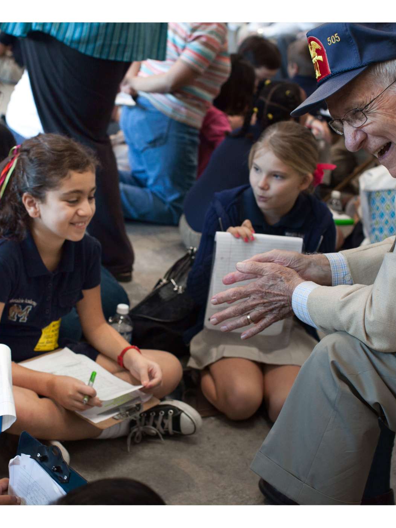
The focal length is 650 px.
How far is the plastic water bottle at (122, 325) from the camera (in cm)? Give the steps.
Endpoints: (121, 303), (128, 342)
True size: about 14.3 cm
Size in pixels = sqrt((128 - 121)^2 + (342 - 303)^2) = 40 px
Distance = focal length * true size / size in pixels = 650 * 14.3 / 40 = 232.4 cm
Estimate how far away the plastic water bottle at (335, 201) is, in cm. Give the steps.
Endpoints: (334, 190), (337, 212)
True size: about 13.7 cm
Size in pixels = sqrt((337 - 334)^2 + (212 - 190)^2) = 22 px
Distance = focal length * true size / size in pixels = 650 * 13.7 / 22 = 404.8 cm
